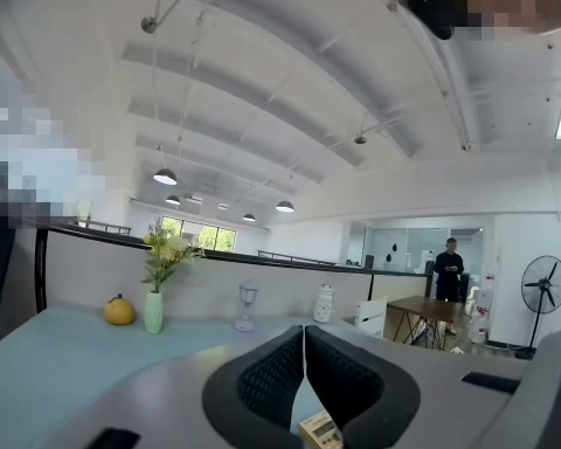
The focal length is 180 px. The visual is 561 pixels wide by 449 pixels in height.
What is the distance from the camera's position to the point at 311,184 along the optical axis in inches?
230.81

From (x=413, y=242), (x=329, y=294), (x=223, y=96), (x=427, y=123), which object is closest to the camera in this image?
(x=329, y=294)

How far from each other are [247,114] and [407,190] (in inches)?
145.35

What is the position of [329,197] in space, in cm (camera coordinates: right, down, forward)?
(141.0, -82.3, 503.4)

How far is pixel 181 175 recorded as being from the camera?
5.467 metres

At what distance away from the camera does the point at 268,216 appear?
622.3 centimetres

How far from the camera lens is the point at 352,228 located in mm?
4905

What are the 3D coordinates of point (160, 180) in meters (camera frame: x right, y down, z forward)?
(-2.537, -0.951, 3.401)

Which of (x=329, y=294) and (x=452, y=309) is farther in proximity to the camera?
(x=452, y=309)

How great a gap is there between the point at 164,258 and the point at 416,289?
8.384 ft

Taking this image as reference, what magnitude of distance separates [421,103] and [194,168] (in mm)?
5853

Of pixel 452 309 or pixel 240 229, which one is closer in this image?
pixel 452 309

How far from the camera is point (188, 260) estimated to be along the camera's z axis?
50.3cm

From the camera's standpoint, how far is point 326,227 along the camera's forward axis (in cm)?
491.0

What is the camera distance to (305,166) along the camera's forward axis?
4.997m

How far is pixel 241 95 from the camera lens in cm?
278.5

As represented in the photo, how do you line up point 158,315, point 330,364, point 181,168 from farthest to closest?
1. point 181,168
2. point 158,315
3. point 330,364

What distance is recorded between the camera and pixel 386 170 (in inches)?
145.87

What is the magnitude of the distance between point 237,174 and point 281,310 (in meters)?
5.128

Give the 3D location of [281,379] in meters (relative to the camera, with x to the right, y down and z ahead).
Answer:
(-0.002, 0.078, 0.070)

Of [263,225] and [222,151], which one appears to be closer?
[222,151]

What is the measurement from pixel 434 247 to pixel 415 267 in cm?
73.8

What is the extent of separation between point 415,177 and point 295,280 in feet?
12.323
